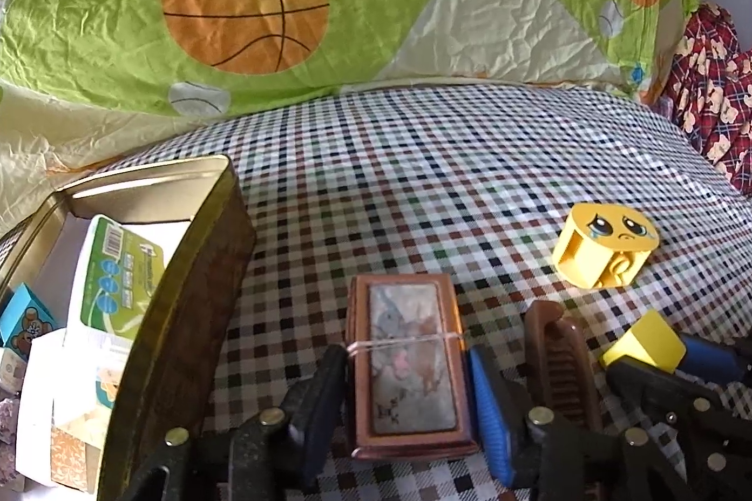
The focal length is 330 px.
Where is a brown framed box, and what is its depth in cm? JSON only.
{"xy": [407, 364], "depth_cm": 10.8}
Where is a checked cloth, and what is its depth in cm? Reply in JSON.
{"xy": [469, 170], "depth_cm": 22.9}
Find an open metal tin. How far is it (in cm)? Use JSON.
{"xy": [200, 278], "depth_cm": 11.6}
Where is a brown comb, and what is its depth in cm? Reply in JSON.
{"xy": [560, 364], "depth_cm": 12.0}
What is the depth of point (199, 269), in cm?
11.5
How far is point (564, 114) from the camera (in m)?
0.321
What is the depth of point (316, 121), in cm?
27.5
